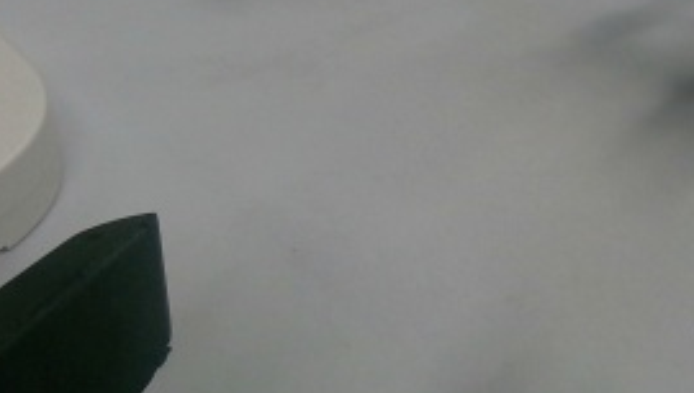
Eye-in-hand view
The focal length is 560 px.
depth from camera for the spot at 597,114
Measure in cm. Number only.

29.5

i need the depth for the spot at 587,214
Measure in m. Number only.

0.236

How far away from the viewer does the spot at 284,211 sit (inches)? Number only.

8.2

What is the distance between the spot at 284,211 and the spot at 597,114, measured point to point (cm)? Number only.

18.8

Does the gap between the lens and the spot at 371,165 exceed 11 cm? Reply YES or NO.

YES

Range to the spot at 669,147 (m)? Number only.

0.284

